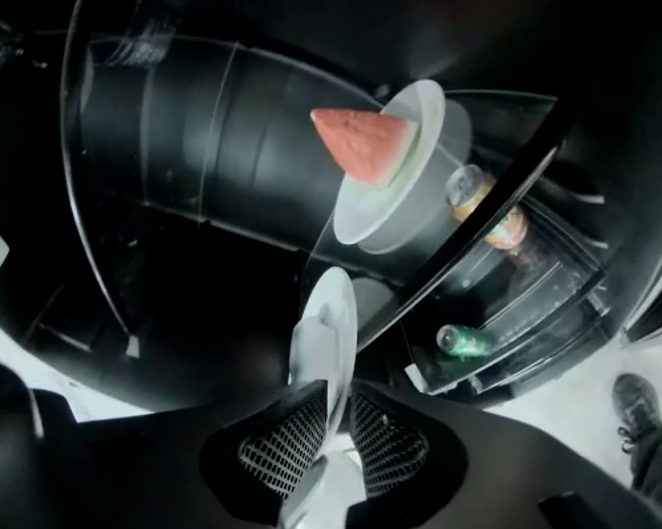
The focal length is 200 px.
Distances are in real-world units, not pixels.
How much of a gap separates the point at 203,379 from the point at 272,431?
0.577ft

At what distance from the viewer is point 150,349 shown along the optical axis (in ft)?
0.545

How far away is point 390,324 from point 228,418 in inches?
3.42

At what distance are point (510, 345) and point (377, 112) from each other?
339mm

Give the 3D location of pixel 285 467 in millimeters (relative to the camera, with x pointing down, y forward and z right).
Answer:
(83, 58, -19)

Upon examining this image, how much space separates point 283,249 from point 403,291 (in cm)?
29.6

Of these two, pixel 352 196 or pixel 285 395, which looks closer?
pixel 285 395

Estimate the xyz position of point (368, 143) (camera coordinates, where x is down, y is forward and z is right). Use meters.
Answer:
(-0.076, 0.116, 0.023)

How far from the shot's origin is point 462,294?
440mm

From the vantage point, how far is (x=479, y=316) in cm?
38.8

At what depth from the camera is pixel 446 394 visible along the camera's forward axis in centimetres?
29.6

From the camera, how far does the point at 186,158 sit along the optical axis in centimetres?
25.7

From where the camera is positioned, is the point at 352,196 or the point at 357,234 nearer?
the point at 357,234

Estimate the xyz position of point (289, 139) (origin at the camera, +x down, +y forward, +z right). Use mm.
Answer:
(-176, 260, -57)

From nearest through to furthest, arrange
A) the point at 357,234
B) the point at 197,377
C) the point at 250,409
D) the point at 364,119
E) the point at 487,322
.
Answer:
the point at 250,409 → the point at 364,119 → the point at 357,234 → the point at 197,377 → the point at 487,322

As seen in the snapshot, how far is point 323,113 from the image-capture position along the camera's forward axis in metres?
0.118

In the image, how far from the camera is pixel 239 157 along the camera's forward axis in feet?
0.881

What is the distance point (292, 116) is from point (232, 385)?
33.8cm

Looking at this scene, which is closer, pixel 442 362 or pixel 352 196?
pixel 352 196

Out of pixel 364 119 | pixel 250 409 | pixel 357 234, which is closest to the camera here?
pixel 250 409

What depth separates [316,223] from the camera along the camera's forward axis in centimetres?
34.7

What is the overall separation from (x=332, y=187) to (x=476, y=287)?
0.399 m

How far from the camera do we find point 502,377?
0.296 m
